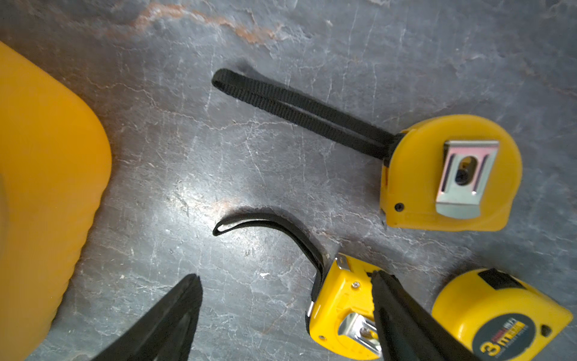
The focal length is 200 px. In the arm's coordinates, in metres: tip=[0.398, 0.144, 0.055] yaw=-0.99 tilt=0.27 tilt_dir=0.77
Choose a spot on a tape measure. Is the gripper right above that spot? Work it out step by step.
Tape measure: pixel (451, 178)
Spot straight below the gripper: (289, 239)
Error right in the image: about 0.077 m
Error up in the image: about 0.049 m
Image right, in the arm's axes = (cos(yaw), sin(yaw)) = (cos(-0.99), sin(-0.99)) = (0.549, -0.836)
Image up, in the arm's axes = (-sin(yaw), cos(yaw)) = (0.836, 0.549)
Move = error right * image right + error up * image up = 0.077 * (0.549, -0.836) + 0.049 * (0.836, 0.549) = (0.083, -0.037) m
Target = tip + move = (0.398, 0.144) + (0.083, -0.037) = (0.481, 0.107) m
Length of the move = sqrt(0.083^2 + (-0.037)^2) = 0.091 m
Lined up (within 0.02 m)? 0.091 >= 0.02, so no
